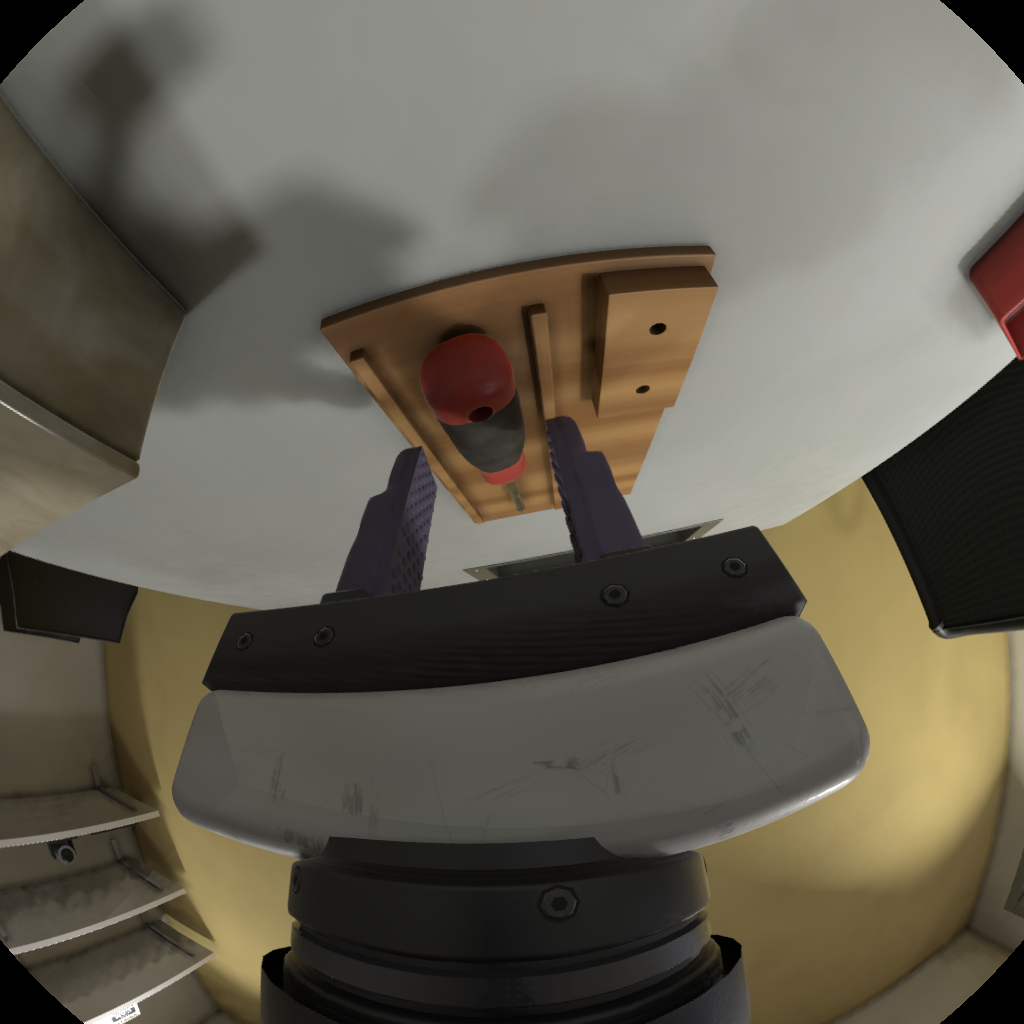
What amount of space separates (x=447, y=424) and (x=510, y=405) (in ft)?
0.076

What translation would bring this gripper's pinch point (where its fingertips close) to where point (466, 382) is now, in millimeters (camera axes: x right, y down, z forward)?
(-6, -19, -29)

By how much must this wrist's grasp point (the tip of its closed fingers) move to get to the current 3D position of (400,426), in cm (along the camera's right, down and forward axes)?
(-4.2, -1.7, 2.5)

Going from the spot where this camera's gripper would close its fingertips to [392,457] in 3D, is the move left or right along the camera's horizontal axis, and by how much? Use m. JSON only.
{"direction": "left", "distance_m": 0.061}

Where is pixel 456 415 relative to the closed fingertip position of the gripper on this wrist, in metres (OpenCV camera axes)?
(-0.009, -0.010, -0.021)

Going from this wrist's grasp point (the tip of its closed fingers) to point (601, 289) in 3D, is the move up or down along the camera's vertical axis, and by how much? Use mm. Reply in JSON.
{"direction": "up", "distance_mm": 51}

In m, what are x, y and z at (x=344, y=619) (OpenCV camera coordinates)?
(-0.030, 0.019, 0.067)

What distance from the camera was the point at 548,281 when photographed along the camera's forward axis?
117 mm

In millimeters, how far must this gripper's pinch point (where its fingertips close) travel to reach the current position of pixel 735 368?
144

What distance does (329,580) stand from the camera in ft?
1.715

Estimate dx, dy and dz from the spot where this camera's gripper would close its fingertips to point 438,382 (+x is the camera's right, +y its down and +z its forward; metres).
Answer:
(-0.015, -0.020, -0.026)

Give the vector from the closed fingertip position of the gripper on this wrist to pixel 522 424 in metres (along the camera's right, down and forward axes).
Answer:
(0.013, -0.015, 0.014)

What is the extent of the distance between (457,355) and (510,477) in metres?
0.092

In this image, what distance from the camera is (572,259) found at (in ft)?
0.364

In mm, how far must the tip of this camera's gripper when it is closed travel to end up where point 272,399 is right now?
102

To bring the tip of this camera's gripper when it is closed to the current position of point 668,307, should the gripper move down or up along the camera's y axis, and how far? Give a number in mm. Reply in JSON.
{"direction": "up", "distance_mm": 47}

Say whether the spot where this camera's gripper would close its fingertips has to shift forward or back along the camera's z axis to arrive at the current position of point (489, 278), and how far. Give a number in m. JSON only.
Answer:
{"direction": "back", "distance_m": 0.038}

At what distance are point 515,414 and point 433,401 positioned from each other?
3.4cm

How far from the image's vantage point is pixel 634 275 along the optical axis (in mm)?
112

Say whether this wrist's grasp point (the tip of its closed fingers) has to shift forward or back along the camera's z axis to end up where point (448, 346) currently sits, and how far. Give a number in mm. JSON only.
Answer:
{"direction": "back", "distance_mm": 25}
